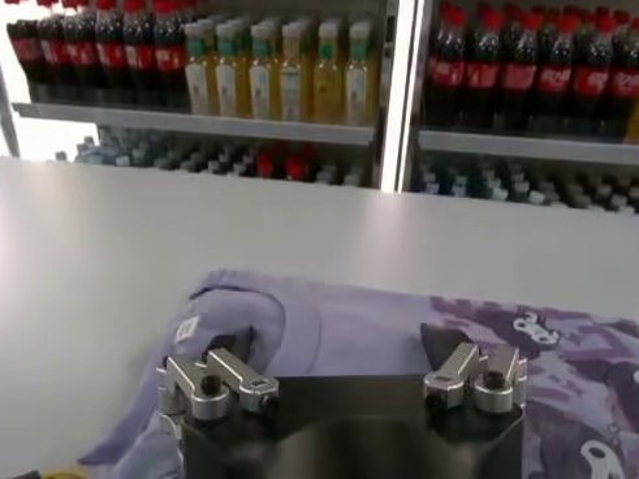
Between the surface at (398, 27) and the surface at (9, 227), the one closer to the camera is the surface at (9, 227).
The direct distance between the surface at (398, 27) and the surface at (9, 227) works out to 665 millimetres.
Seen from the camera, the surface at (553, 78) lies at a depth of 860 millimetres.
